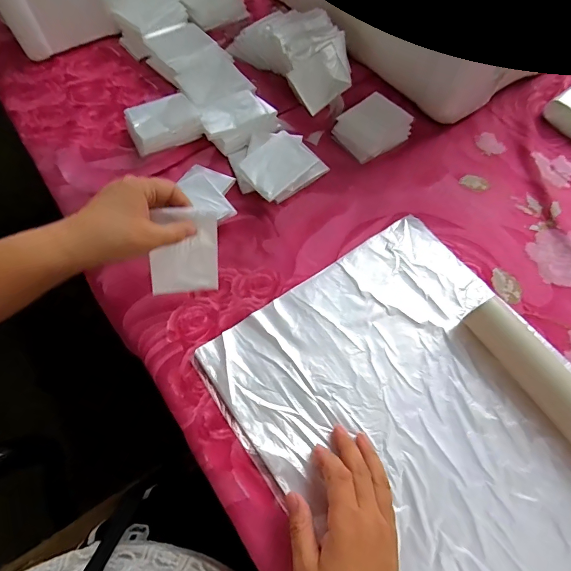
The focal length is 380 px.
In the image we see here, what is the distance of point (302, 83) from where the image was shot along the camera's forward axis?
506 mm

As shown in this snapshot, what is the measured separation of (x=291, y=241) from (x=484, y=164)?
276mm

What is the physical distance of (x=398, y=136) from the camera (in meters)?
0.488

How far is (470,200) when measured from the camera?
46.0cm

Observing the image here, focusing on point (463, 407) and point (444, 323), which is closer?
point (463, 407)

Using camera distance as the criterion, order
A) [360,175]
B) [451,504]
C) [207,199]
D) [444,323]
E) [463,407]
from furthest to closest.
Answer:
1. [360,175]
2. [207,199]
3. [444,323]
4. [463,407]
5. [451,504]

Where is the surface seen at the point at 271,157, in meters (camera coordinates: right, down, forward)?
(-0.017, -0.150, 0.443)

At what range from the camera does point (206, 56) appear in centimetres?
52.7

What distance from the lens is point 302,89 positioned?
1.661 ft

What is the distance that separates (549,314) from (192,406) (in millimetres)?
377

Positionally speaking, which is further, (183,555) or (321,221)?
(321,221)

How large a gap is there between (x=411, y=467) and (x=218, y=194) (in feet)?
1.123

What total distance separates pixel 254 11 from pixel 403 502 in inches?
28.66

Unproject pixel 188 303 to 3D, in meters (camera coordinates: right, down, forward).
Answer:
(-0.102, 0.019, 0.396)

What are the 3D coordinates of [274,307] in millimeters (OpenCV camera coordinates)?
(-11, 23, 392)

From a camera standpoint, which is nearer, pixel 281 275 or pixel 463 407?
pixel 463 407

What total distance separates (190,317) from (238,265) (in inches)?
3.05

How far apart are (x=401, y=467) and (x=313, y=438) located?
3.16 inches

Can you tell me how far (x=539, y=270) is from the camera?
41.9cm

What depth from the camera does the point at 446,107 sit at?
481 mm

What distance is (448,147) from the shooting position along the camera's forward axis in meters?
0.495

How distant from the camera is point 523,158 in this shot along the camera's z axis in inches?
18.97

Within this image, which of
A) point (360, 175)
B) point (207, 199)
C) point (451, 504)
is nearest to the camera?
point (451, 504)
